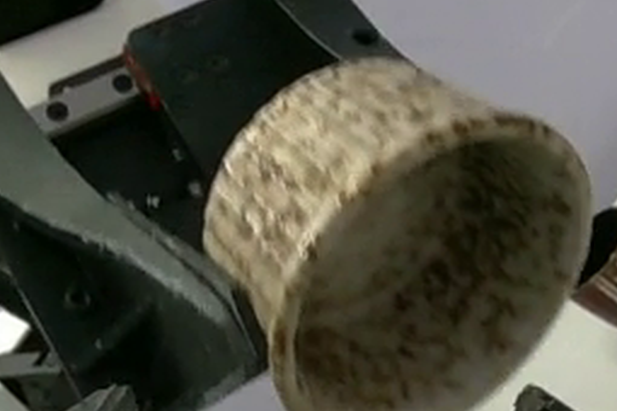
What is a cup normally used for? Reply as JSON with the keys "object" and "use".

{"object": "cup", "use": "holding drinks"}

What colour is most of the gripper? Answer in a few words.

Black or dark grey

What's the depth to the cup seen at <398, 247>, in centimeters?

20.0

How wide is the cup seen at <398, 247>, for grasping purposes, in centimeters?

6.4

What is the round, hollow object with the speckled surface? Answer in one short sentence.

It looks like a cup.

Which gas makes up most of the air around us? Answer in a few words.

Nitrogen

